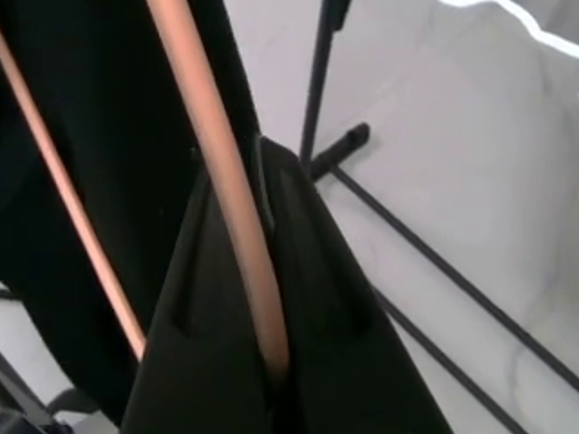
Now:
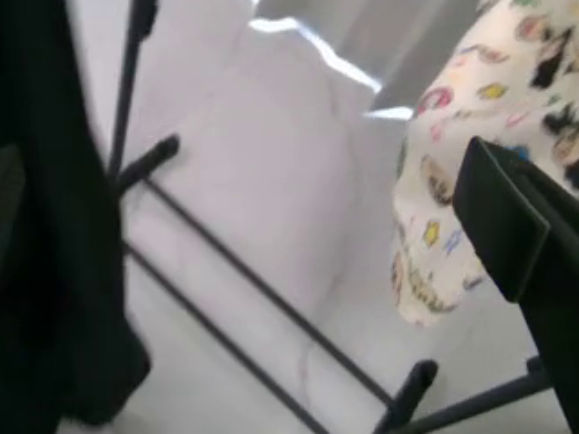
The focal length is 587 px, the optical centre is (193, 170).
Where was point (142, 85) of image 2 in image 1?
[327, 74]
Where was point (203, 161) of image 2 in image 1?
[395, 151]
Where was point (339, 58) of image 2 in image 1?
[547, 32]
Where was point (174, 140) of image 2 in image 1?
[364, 129]
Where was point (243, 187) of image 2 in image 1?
[439, 177]
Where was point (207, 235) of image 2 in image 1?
[400, 229]
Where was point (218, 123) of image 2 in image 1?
[409, 110]
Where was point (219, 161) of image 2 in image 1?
[412, 150]
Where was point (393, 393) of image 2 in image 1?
out of view
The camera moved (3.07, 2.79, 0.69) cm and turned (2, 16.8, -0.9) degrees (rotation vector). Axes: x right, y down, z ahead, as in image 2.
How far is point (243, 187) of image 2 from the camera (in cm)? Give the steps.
In image 1: (439, 177)
Lens distortion: small
With the camera's turn undone = (439, 177) rotated by (-2, -16.8, 0.9) degrees = (254, 199)
Parallax in y = 199 − 187 = 12 px
Pixels from centre = 199 − 170 = 29 px
Depth = (focal length × move down − pixels from centre × move ahead) ÷ parallax = (587 × 2.79 − 29 × 0.69) ÷ 12 = (1637.73 − 20.01) ÷ 12 = 1617.72 ÷ 12 = 134.8 cm
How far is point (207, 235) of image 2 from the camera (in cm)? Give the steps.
In image 1: (400, 229)
Lens distortion: small
With the camera's turn undone = (400, 229) rotated by (-2, -16.8, 0.9) degrees = (219, 248)
Parallax in y = 248 − 235 = 13 px
Pixels from centre = 248 − 170 = 78 px
Depth = (focal length × move down − pixels from centre × move ahead) ÷ parallax = (587 × 2.79 − 78 × 0.69) ÷ 13 = (1637.73 − 53.82) ÷ 13 = 1583.91 ÷ 13 = 121.8 cm
